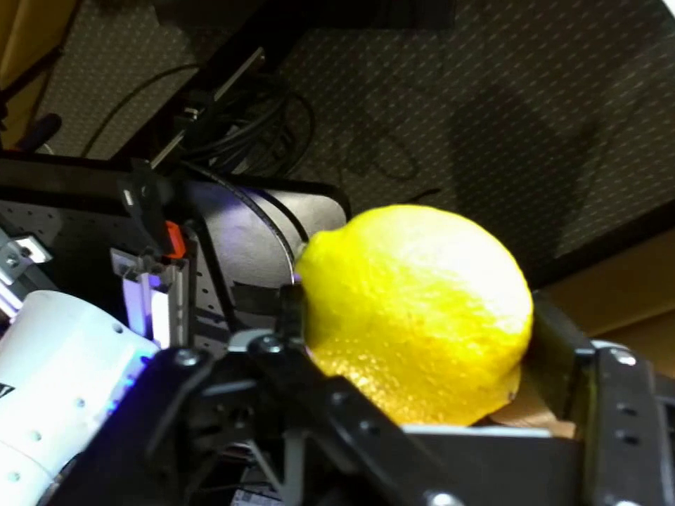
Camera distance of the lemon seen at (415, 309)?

0.144 m.

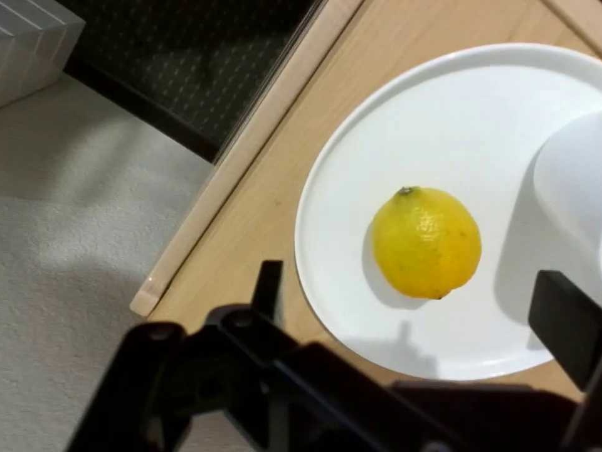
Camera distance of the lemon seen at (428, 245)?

0.265 m.

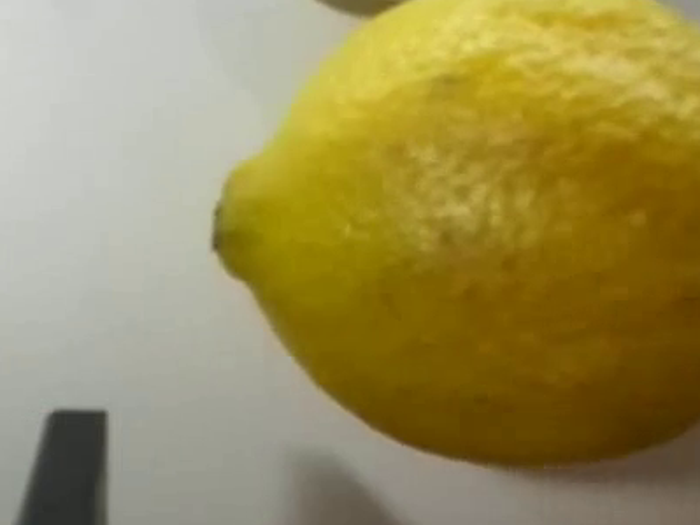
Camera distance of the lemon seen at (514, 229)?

0.156 m.

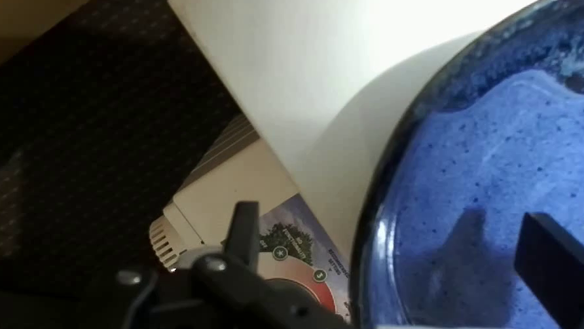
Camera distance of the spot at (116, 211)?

1.038 m.

